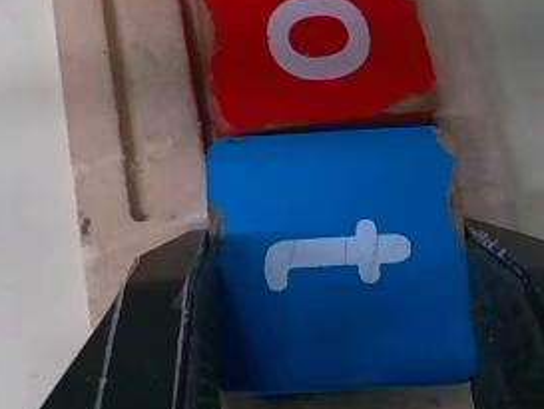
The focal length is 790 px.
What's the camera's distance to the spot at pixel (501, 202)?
12.7 cm
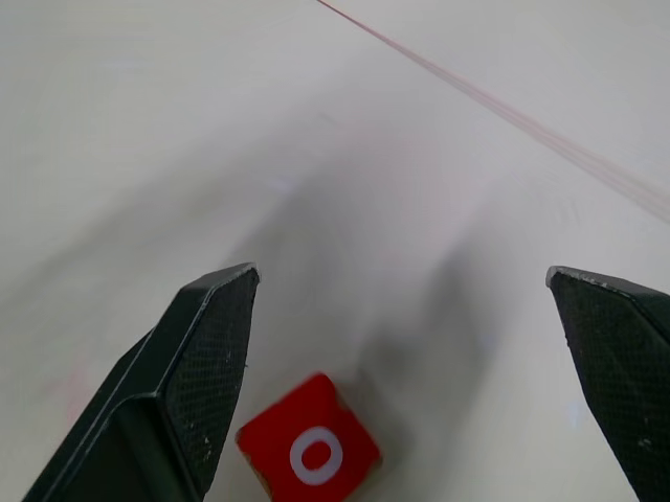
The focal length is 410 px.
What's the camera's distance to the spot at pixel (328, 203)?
16.4 cm
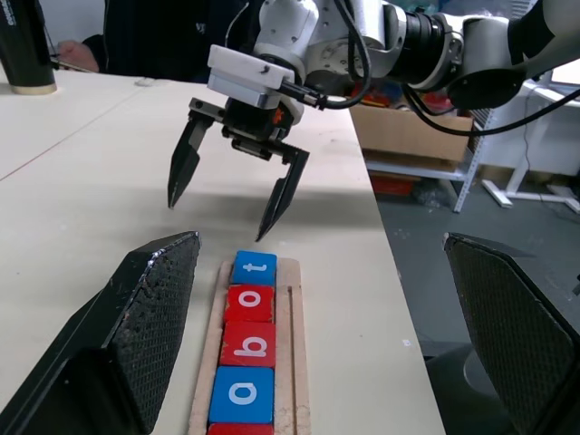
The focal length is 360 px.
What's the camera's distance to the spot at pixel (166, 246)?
8.2 cm
